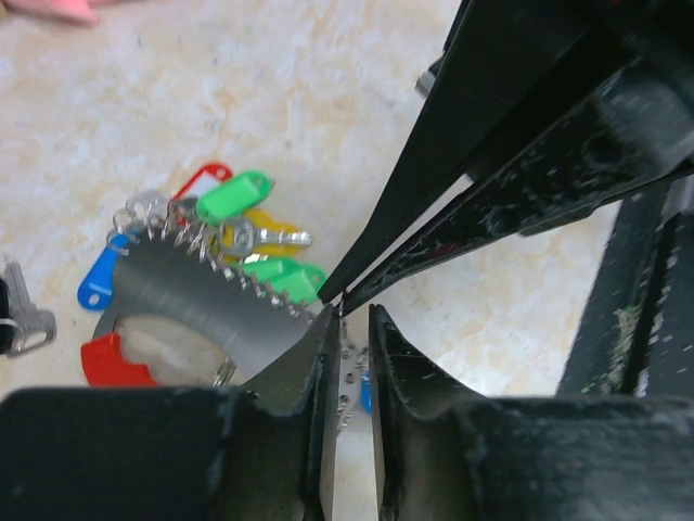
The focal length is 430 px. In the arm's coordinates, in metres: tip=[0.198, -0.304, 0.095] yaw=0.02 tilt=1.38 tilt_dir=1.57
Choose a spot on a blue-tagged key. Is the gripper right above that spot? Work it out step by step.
Blue-tagged key: at (94, 292)
Going straight down, the gripper lands at: (340, 374)
Offset right in the image ≈ -0.130 m
Offset up in the image ≈ 0.036 m
Image right, in the arm's axes = (cos(yaw), sin(yaw)) = (cos(0.02), sin(0.02)) = (1.000, 0.020)
Image up, in the arm's axes = (-sin(yaw), cos(yaw)) = (-0.020, 1.000)
Move = offset right × image right + offset up × image up = -0.130 × (1.000, 0.020) + 0.036 × (-0.020, 1.000) = (-0.131, 0.033) m
Goal = tip + move = (0.198, -0.304) + (-0.131, 0.033) = (0.067, -0.271) m
Distance to move = √((-0.131)² + 0.033²) = 0.135 m
Lined up (within 0.02 m)? 0.135 ≥ 0.02, so no
